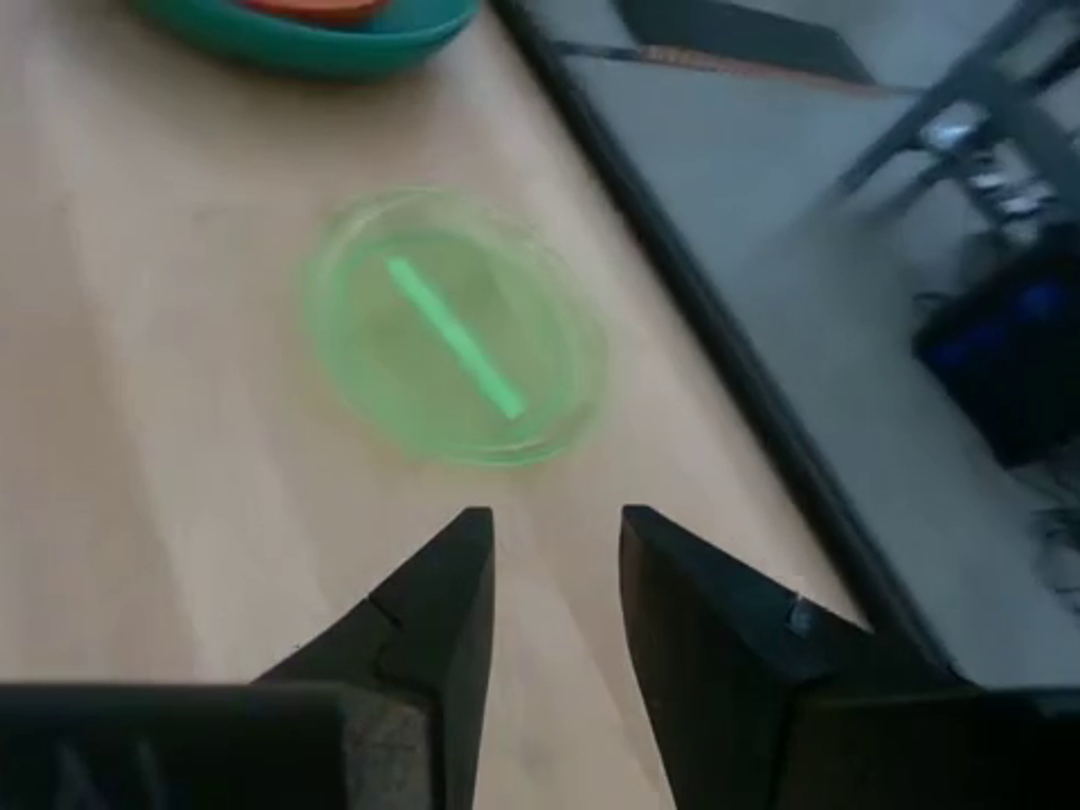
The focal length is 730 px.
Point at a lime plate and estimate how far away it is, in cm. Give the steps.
Position in the image: (453, 363)
Edges: (332, 234), (579, 429)
Span in the image = sqrt((579 - 332)^2 + (429 - 234)^2) = 315 px
Physical span ≈ 15.2 cm
Distance from the camera = focal length * physical span / span in the image = 730 * 15.2 / 315 = 35.2 cm
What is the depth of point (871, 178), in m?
2.650
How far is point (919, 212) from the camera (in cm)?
271.3
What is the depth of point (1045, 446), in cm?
195.1
